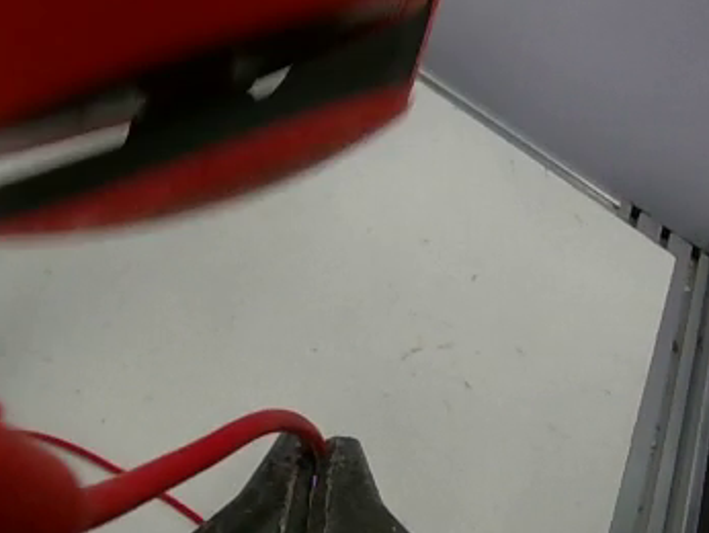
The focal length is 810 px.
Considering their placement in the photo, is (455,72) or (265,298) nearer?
(265,298)

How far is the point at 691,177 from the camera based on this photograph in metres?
0.649

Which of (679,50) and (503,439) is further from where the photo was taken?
(679,50)

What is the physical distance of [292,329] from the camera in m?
0.420

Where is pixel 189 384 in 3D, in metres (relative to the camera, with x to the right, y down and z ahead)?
(-0.078, 0.056, 0.375)

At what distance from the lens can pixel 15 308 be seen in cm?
36.4

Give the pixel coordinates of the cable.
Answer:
(187,462)

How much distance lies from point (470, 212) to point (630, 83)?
0.187 metres

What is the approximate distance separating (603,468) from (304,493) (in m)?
0.380

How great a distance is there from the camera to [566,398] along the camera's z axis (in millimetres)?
469

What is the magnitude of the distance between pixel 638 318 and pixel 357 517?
485mm

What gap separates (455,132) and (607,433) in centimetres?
24.2

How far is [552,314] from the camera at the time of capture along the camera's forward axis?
20.08 inches

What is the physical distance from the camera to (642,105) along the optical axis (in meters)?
0.632

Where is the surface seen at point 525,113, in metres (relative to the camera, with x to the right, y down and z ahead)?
(0.138, -0.121, 0.668)

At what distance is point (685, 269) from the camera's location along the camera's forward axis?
0.631 metres

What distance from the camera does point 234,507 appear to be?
105 millimetres

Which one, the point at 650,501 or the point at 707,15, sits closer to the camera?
the point at 650,501
